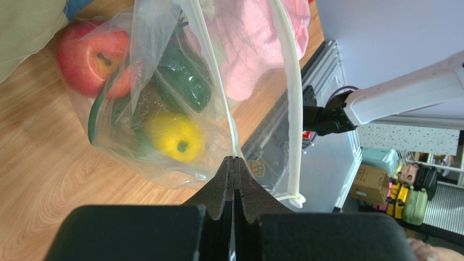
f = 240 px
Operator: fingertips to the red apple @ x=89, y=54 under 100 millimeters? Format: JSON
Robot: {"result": false}
